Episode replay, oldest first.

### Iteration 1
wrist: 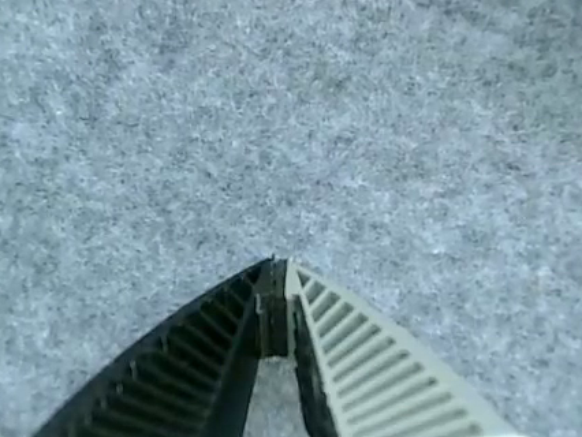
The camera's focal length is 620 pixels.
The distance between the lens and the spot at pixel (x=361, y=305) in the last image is 10.9 cm.

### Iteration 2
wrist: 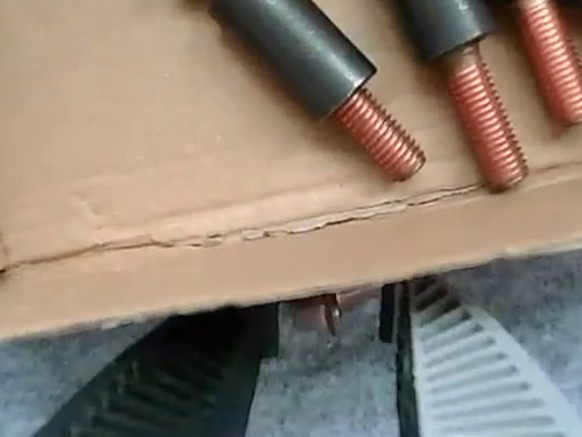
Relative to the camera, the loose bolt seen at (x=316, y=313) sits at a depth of 12.6 cm.
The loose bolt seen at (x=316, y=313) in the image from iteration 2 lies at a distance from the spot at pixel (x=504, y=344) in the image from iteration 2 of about 4.0 cm.
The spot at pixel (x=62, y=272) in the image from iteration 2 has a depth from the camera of 12.6 cm.
